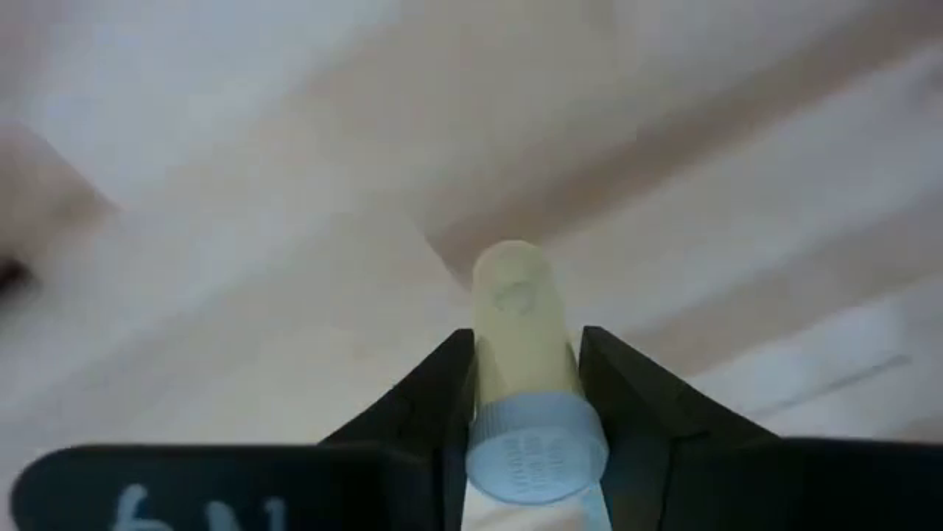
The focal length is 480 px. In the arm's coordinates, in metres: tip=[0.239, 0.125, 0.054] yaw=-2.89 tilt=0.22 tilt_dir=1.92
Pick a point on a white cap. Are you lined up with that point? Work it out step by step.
White cap: pixel (538, 449)
Spot straight below the gripper: (526, 346)
Error right in the image: about -0.001 m
Error up in the image: about 0.007 m (measured in the arm's xy plane; from this camera angle, the point appears below the landing spot)
Image right, in the arm's axes = (cos(yaw), sin(yaw)) = (cos(-2.89), sin(-2.89)) = (-0.969, -0.249)
Image up, in the arm's axes = (-sin(yaw), cos(yaw)) = (0.249, -0.969)
Move = error right * image right + error up * image up = -0.001 * (-0.969, -0.249) + 0.007 * (0.249, -0.969) = (0.003, -0.007) m
New position = tip + move = (0.239, 0.125) + (0.003, -0.007) = (0.242, 0.118) m
Distance to move = sqrt(0.003^2 + (-0.007)^2) = 0.008 m
Lined up (within 0.02 m)? 0.008 < 0.02, so yes
